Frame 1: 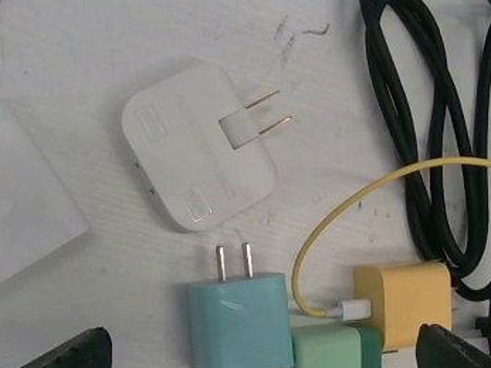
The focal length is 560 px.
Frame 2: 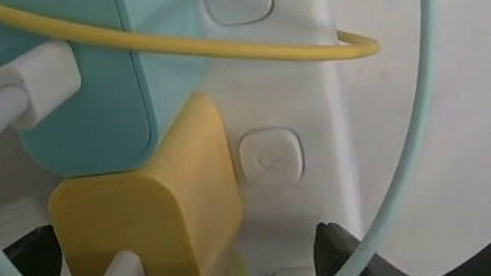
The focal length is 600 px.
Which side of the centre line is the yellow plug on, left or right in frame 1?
right
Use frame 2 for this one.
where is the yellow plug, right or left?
left
